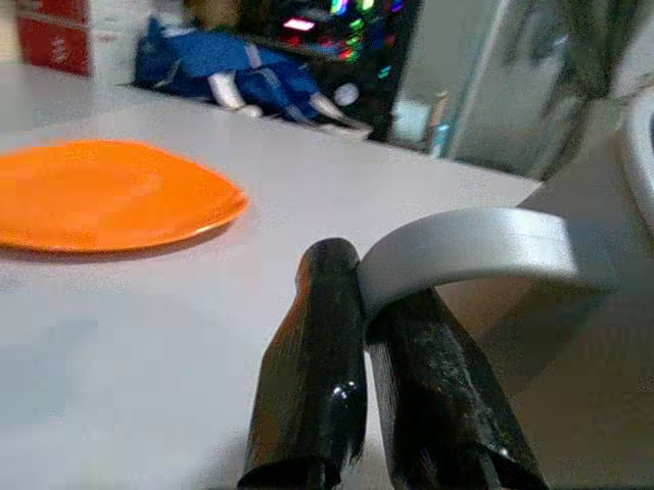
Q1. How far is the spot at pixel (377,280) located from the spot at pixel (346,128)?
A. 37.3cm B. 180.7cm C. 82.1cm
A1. C

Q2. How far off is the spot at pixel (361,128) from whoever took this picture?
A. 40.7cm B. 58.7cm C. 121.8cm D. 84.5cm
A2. D

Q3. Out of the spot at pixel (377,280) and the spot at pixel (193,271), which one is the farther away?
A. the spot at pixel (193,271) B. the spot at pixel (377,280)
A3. A

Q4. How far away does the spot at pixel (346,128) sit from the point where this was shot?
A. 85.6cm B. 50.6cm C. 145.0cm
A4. A

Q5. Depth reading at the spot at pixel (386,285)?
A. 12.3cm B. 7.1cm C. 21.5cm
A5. B

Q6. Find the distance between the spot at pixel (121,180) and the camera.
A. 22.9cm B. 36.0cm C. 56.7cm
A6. B

